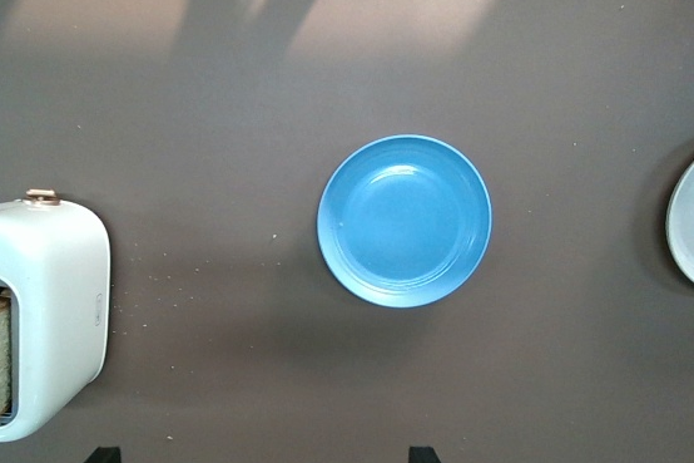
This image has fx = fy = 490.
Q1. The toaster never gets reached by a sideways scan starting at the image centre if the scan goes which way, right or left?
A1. right

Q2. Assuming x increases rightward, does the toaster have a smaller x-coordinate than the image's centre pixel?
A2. yes

